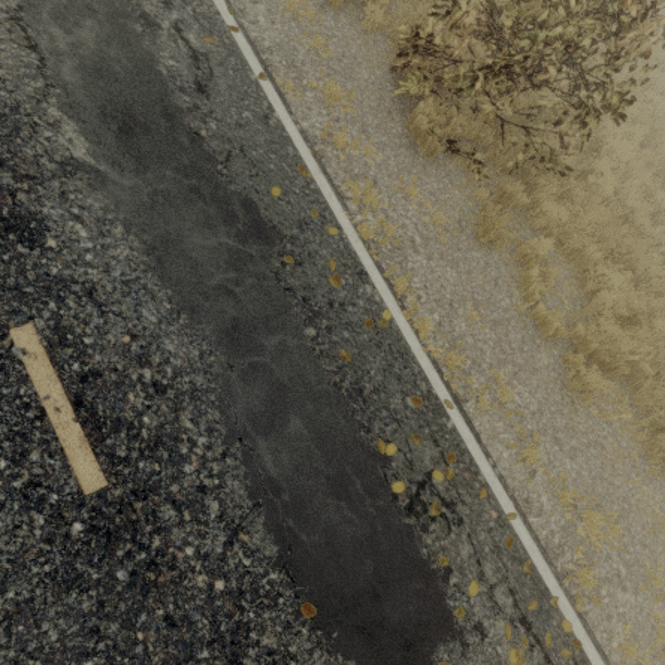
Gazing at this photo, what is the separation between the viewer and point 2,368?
382cm

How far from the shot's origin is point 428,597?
4.54 m

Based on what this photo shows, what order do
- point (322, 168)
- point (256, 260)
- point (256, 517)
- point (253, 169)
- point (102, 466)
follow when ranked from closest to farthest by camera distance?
point (102, 466) → point (256, 517) → point (256, 260) → point (253, 169) → point (322, 168)

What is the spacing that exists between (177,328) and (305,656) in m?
3.10

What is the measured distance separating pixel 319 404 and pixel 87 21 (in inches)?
193

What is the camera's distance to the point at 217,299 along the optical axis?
15.8 ft

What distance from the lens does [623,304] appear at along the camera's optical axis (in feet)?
25.0

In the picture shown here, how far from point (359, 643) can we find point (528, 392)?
383cm

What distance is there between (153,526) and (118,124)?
13.2ft

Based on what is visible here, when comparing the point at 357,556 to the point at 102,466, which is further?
the point at 357,556

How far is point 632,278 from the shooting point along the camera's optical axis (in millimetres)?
8518

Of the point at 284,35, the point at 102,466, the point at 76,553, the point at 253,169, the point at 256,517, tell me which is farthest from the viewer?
the point at 284,35

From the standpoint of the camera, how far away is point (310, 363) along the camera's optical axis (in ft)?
16.3

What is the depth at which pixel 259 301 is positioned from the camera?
5.01 metres

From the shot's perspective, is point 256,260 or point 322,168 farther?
point 322,168

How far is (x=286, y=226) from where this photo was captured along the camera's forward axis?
5.54 m

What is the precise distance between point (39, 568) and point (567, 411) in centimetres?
624

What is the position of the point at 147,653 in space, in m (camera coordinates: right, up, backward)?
(-1.39, -2.42, -3.48)

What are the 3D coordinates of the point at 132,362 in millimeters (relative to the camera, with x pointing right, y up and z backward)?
(-1776, -273, -4237)

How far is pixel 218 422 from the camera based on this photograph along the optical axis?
4.34m

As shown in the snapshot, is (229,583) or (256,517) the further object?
(256,517)

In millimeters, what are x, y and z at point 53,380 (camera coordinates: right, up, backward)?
(-2303, -402, -3930)

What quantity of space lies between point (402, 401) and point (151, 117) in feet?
13.6
